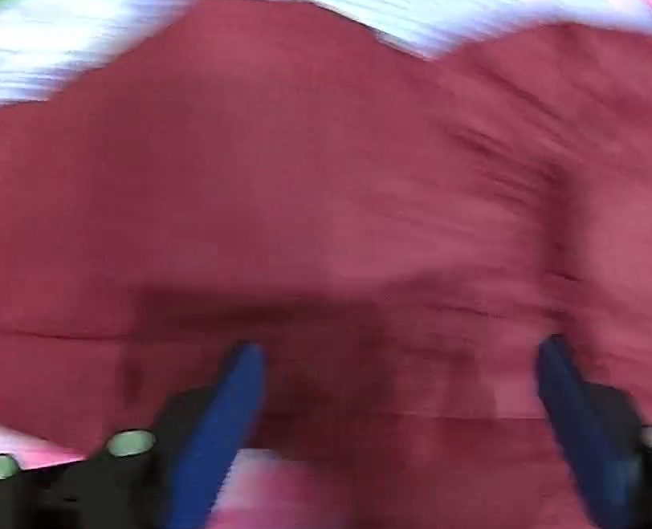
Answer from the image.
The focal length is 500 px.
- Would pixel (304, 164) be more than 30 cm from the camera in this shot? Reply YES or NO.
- NO.
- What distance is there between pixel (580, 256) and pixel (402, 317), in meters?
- About 0.069 m.
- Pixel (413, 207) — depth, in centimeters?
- About 17.1 cm.
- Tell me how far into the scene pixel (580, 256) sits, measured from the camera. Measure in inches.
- About 6.4 in.
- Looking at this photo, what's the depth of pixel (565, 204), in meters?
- About 0.170 m.
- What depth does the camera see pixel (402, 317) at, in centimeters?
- About 16.4 cm.
